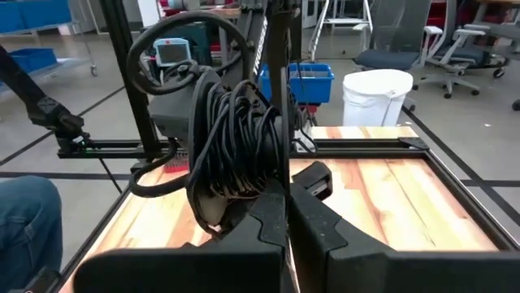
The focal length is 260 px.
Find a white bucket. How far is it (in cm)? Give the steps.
Location: (376, 89)
Edge pixels: (343, 97), (405, 97)
Apparent size = 405 - 343 = 62 px
Actual size ≈ 39.9 cm
Distance from the camera = focal length × actual size / apparent size = 260 × 39.9 / 62 = 167.3 cm
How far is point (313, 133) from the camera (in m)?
0.799
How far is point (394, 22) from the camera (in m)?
2.609
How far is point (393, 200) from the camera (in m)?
0.550
